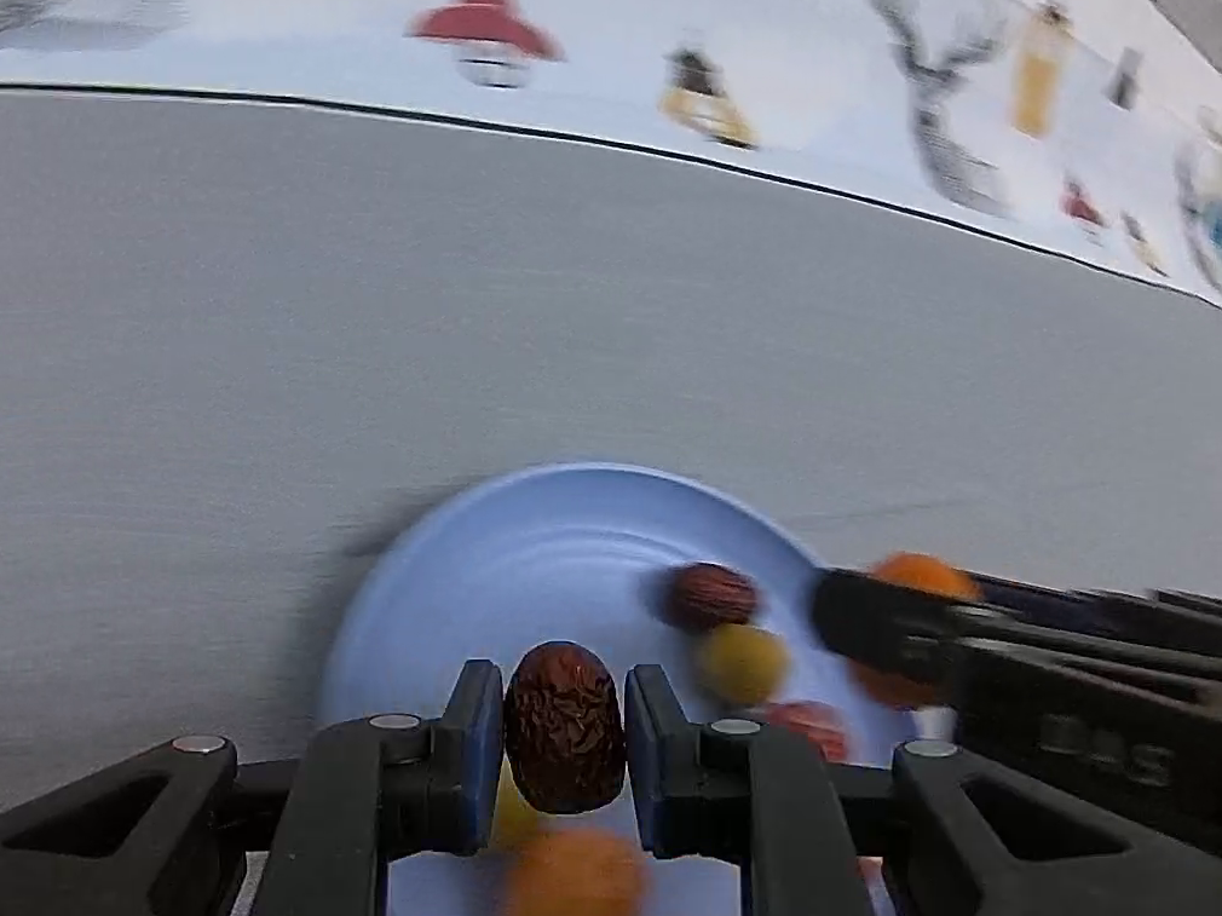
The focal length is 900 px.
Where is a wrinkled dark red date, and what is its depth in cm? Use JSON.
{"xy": [568, 737], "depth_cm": 13.5}
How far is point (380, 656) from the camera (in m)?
0.23
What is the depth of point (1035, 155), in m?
0.69
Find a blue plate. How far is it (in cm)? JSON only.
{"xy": [472, 552], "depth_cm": 25.8}
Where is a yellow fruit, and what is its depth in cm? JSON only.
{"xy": [741, 660], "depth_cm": 27.7}
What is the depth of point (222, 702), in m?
0.22
